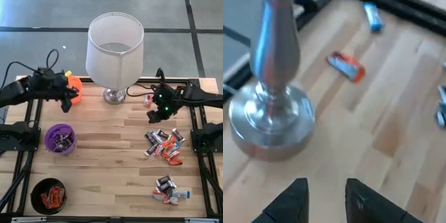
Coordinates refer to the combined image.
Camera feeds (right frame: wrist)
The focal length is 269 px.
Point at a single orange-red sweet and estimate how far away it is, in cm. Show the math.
Location: (346, 67)
Opposite edges: (332, 53), (363, 77)
Size in the image = √((363 - 332)² + (77 - 53)²) = 39 px
True size ≈ 7.5 cm
Distance = focal length · true size / size in the image = 269 · 7.5 / 39 = 51.7 cm
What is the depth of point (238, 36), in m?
1.87
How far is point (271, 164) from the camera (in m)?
0.39
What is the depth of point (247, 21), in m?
1.97
